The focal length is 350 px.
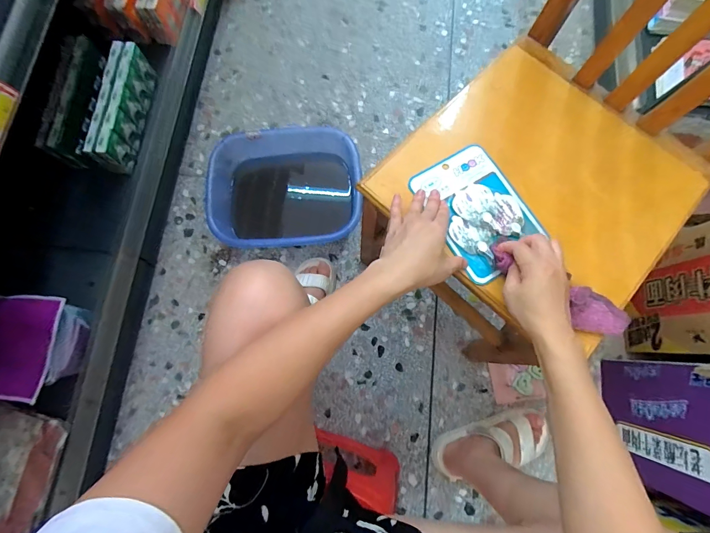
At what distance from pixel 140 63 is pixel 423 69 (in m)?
0.729

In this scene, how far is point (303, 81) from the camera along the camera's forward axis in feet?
3.349

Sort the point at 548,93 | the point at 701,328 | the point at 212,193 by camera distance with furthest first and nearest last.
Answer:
the point at 212,193
the point at 701,328
the point at 548,93

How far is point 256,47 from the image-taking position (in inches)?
40.80

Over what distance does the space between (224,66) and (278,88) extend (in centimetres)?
18.8

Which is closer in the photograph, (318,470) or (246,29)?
(318,470)

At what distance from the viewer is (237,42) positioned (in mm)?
1062

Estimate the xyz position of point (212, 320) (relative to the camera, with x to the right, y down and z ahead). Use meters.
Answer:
(-0.153, 0.058, 0.373)

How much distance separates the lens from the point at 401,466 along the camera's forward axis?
76.8cm

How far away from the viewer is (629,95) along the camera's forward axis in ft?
1.623

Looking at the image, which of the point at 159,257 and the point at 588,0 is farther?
the point at 588,0

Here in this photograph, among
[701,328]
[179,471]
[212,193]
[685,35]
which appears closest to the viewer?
[179,471]

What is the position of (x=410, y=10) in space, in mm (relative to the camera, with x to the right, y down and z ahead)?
(168, -782, 1062)

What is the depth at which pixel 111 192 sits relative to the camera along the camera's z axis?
0.788 metres

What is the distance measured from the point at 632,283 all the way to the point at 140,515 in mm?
560

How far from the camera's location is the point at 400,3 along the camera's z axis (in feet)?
3.506

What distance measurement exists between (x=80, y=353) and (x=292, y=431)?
21.06 inches

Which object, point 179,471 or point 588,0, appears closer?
point 179,471

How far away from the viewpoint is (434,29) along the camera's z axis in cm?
103.6

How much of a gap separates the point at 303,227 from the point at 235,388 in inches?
25.72

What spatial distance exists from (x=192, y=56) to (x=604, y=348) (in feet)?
4.144

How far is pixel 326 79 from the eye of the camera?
1024mm

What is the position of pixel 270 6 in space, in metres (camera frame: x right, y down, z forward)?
(-0.261, -0.798, 1.069)
